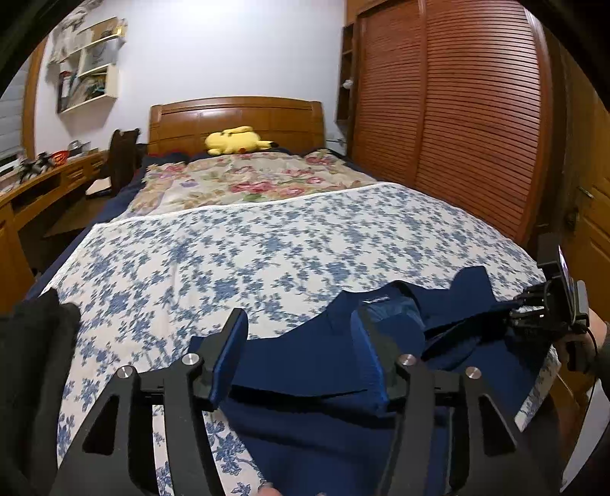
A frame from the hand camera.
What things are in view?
A bed with floral bedding, a navy garment, a yellow plush toy, a wooden wardrobe, a desk, a chair, wall shelves, a door, black gripper jaws and another hand-held device.
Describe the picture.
A gripper's jaws reach over a navy blue garment lying on a bed with floral bedding, in a bedroom with a wooden wardrobe and a desk.
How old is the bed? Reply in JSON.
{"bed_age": null, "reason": "can't tell from the photo"}
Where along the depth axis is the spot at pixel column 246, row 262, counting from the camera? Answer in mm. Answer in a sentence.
The camera sees the spot at pixel column 246, row 262 at a depth of 498 mm.
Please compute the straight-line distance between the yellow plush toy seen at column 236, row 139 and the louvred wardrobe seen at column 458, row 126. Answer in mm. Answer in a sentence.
A straight line from the yellow plush toy seen at column 236, row 139 to the louvred wardrobe seen at column 458, row 126 would be 1443 mm long.
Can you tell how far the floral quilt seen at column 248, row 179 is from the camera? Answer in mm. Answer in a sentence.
The floral quilt seen at column 248, row 179 has a depth from the camera of 1155 mm.
